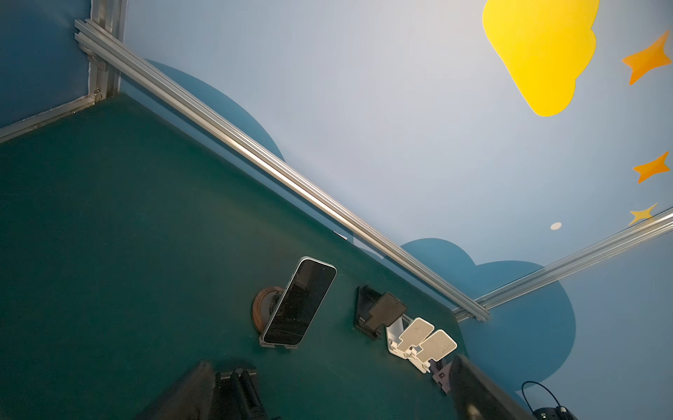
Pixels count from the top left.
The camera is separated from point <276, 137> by 50.8 centimetres.
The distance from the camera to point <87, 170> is 34.2 centimetres.
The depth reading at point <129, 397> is 25.0 centimetres.
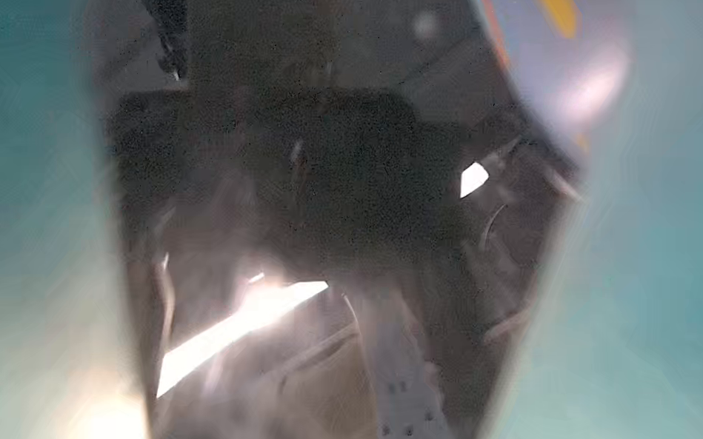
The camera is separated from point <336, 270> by 9.3 centimetres.
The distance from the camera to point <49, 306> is 8.5 centimetres.
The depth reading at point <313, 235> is 8.9 centimetres.
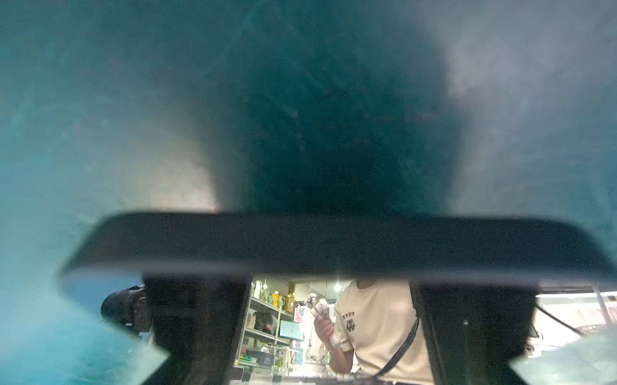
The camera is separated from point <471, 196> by 6.3 centimetres.
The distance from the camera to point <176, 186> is 6.5 centimetres.
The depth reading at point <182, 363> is 6.6 centimetres.
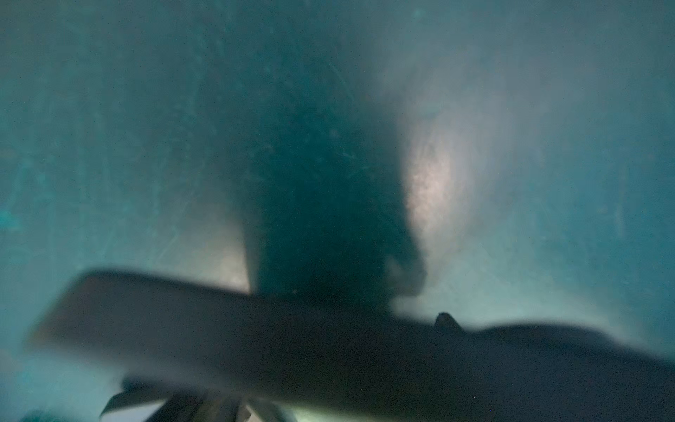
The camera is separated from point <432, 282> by 10.0 centimetres.
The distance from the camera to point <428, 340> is 6.9 centimetres.
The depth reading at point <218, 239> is 8.2 centimetres.
